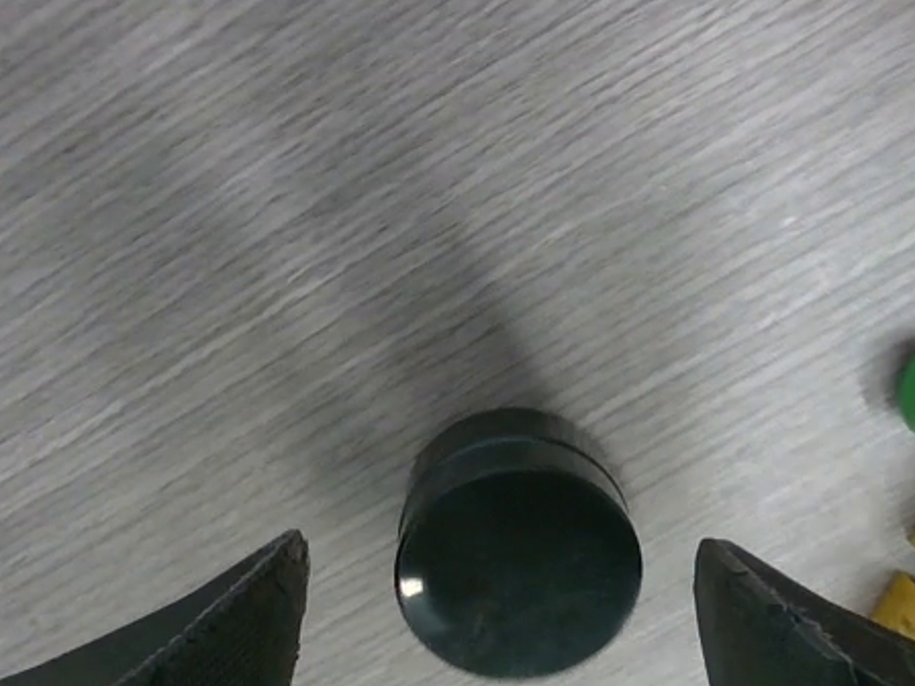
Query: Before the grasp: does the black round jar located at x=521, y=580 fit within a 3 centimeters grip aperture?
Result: No
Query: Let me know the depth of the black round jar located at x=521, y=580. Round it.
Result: 14 centimeters
